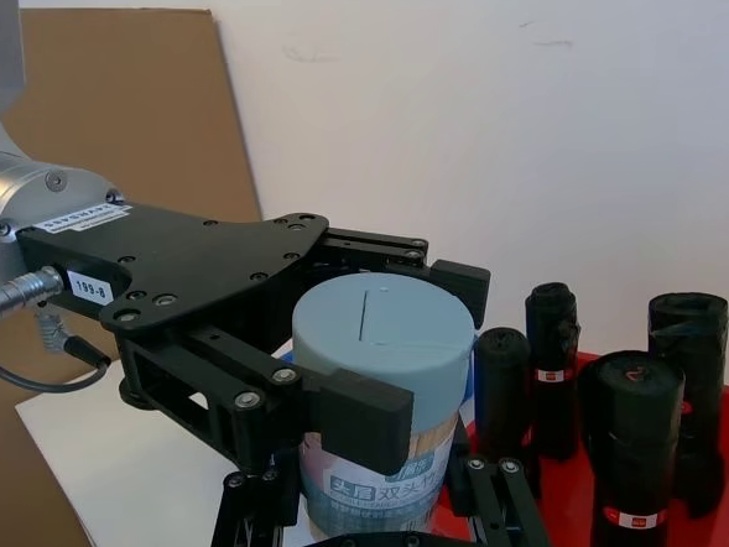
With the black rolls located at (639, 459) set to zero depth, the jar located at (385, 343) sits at -16.1 cm.
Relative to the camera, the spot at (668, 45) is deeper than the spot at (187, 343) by 30.2 cm.
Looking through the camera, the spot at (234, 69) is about 82.9 cm away.
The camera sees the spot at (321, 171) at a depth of 77.5 cm.
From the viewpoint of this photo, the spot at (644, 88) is 43.8 cm away.
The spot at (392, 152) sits 66.3 cm from the camera.
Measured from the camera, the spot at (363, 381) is 9.6 cm away.
